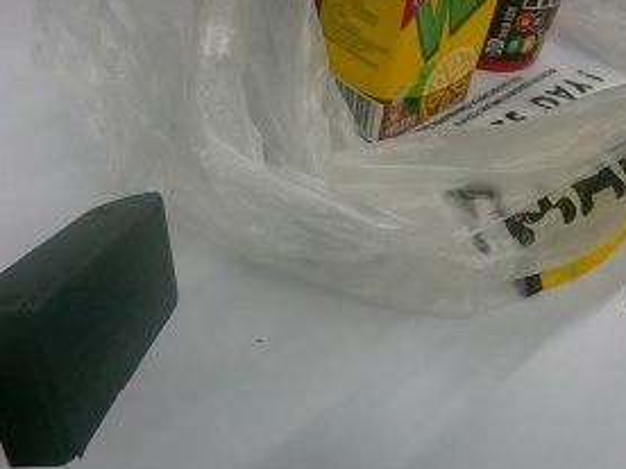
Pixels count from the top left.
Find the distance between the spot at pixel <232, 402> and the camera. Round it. approx. 5 inches
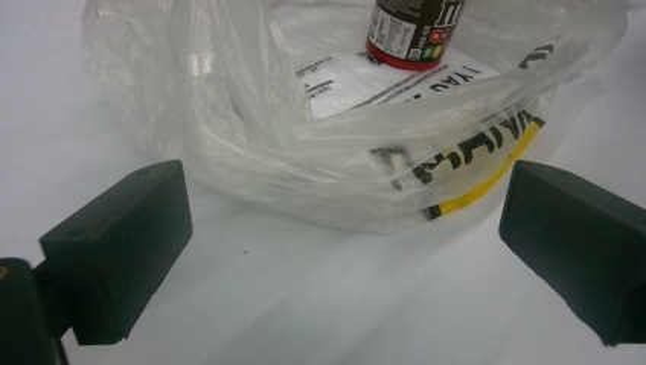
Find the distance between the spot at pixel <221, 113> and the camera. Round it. approx. 5 inches
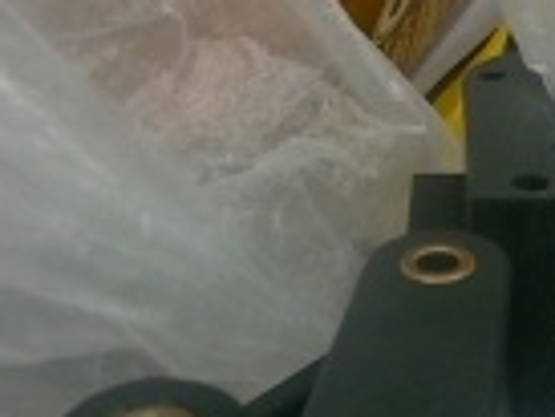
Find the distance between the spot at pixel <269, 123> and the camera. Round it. approx. 5 inches
